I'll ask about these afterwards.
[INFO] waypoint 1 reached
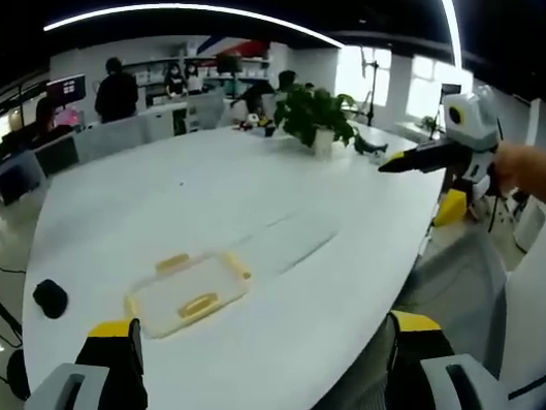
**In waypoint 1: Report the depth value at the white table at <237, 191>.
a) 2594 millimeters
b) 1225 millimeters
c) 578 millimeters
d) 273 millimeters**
c

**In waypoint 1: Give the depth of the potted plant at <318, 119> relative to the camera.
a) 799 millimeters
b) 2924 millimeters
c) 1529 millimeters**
a

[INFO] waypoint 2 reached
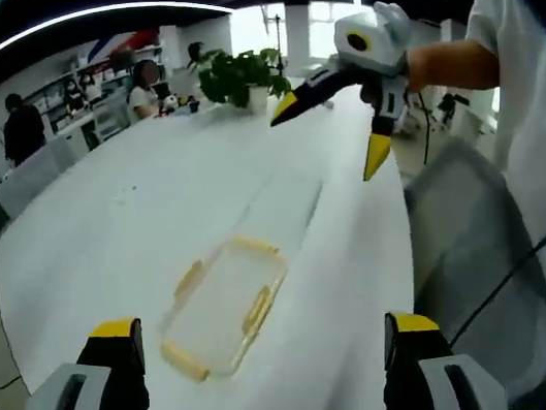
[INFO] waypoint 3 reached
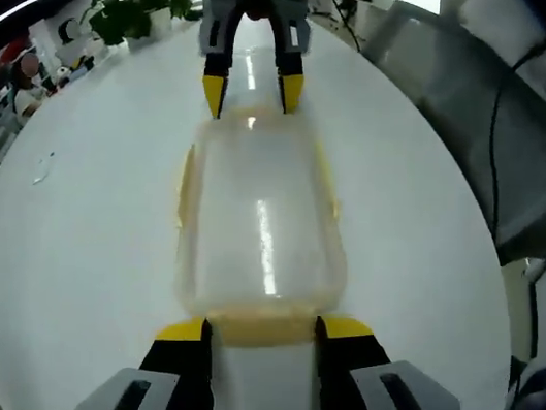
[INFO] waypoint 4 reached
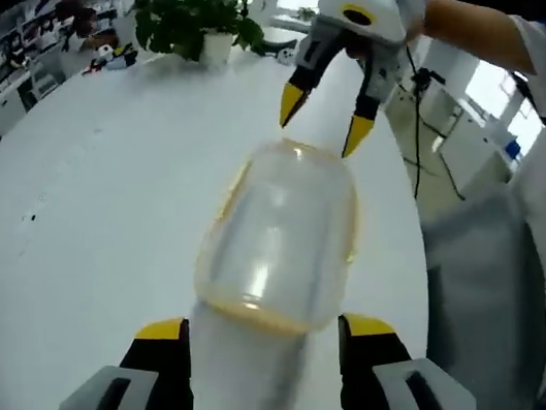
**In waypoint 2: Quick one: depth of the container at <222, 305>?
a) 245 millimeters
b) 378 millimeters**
a

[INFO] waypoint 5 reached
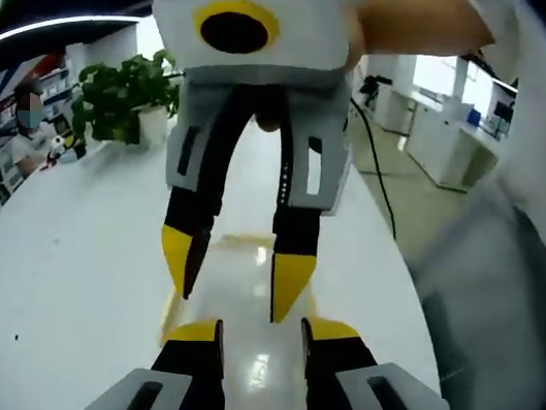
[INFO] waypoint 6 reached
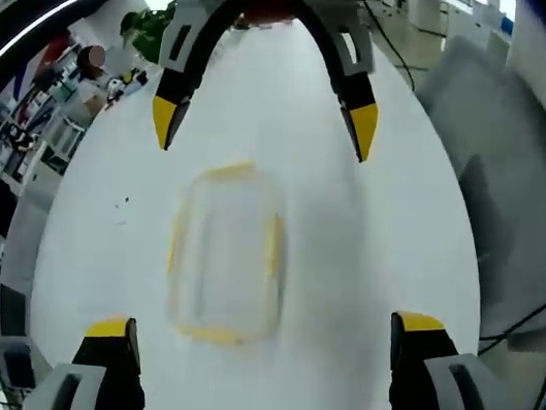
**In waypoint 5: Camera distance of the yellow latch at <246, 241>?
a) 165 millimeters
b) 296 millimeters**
b

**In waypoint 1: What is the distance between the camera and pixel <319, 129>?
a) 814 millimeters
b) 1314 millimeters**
a

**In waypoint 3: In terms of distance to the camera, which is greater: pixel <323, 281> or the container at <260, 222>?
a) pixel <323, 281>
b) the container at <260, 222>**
b

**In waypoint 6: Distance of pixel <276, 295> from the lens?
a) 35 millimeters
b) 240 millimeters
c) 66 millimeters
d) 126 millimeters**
b

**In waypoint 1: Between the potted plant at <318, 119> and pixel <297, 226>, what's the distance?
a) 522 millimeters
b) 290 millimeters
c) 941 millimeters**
a

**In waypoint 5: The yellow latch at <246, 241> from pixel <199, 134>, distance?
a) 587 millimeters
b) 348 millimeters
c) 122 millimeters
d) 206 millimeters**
d

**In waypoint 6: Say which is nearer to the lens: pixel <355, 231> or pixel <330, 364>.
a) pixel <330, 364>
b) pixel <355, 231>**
a

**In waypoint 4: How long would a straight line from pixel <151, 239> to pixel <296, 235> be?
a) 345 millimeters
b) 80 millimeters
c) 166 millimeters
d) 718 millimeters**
c

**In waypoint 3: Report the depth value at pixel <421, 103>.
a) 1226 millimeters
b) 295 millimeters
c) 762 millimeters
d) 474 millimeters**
b

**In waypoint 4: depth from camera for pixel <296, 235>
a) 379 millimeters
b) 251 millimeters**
b

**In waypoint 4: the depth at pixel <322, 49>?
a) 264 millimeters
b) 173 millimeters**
b

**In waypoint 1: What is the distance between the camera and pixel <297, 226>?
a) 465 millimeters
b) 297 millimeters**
a

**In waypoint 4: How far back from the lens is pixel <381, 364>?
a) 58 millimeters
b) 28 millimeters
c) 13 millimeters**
a

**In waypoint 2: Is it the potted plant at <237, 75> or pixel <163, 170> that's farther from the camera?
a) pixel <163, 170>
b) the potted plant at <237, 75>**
b

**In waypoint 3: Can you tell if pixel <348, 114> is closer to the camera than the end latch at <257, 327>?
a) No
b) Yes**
a

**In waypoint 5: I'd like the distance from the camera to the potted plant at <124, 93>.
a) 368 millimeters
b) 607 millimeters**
a

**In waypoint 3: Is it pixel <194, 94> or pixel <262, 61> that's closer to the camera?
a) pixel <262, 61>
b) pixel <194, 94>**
b

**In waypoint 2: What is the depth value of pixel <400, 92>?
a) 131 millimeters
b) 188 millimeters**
b

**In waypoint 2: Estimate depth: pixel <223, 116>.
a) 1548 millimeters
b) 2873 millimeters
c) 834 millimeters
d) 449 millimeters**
c

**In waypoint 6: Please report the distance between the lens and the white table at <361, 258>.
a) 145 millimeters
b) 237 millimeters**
b

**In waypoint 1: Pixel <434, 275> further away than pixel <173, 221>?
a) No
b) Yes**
a

